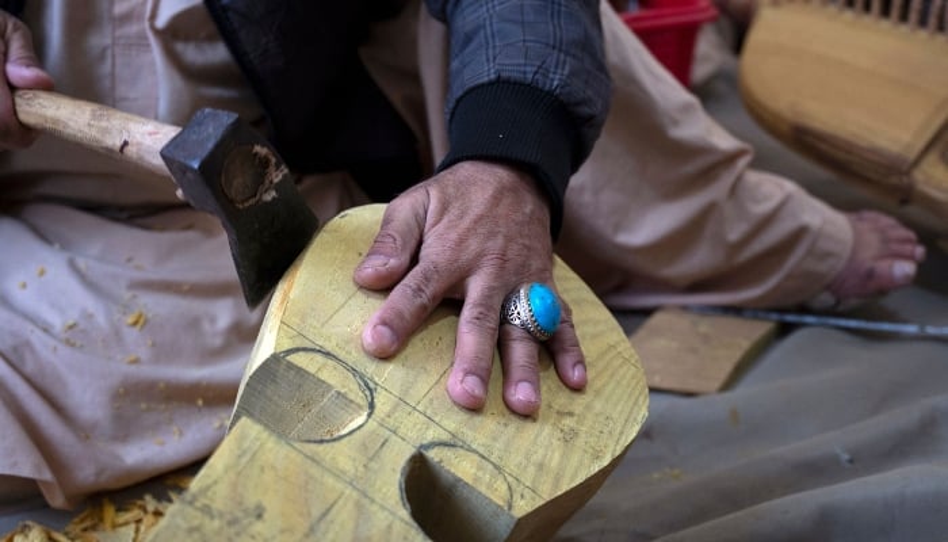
In this picture, how far from the camera is the wooden block at (x=696, y=348)? Tell me briefly.
Looks like 5.0 feet.
Please report the distance between the lens and the black cuff. Tell me briefly.
Close to 3.6 feet.
Which sits in front relative to the camera, the silver ring at (x=532, y=310) or the spot at pixel (x=16, y=256)? Tell me briefly.
The silver ring at (x=532, y=310), by the look of it.
The spot at pixel (x=672, y=346) further away than the spot at pixel (x=115, y=68)?
yep
Give me the depth of the spot at pixel (x=619, y=186). Tell me briefly.
The depth is 4.8 feet.
